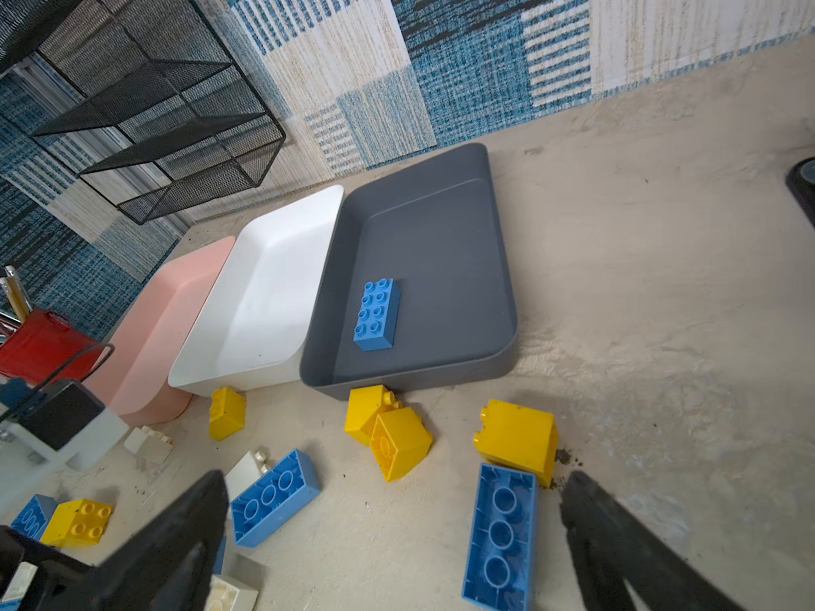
> A caption banner slides in from one edge of the photo. From which edge, top or bottom, must it come to cover the yellow block at column 515, row 434 before the upturned blue brick at column 500, row 534?
top
> For a loop over y counting down from height-1 in top-left-origin pixel coordinates, which is reached first, the upturned blue brick at column 500, row 534 or the yellow block at column 515, row 434?
the upturned blue brick
> From the camera's view, which way, right or left, would the gripper need to slide to meet the yellow block at column 515, row 434?
right
